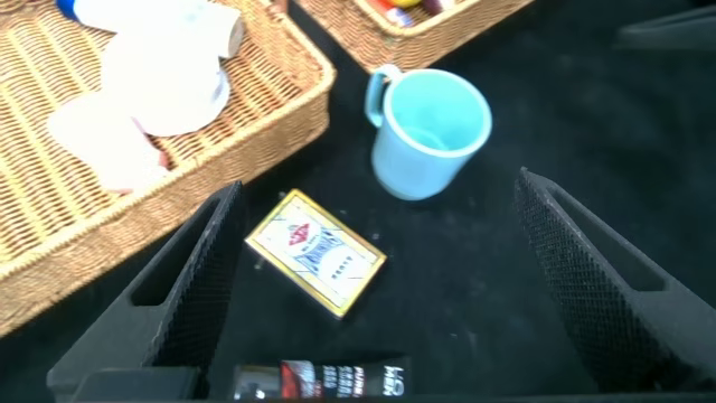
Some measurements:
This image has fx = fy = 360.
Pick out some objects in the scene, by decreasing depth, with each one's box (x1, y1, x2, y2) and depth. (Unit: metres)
1. wicker basket: [295, 0, 533, 73]; 0.367 m
2. light blue mug: [365, 65, 492, 200]; 0.323 m
3. playing card box: [246, 189, 386, 318]; 0.288 m
4. wicker basket: [0, 0, 335, 336]; 0.288 m

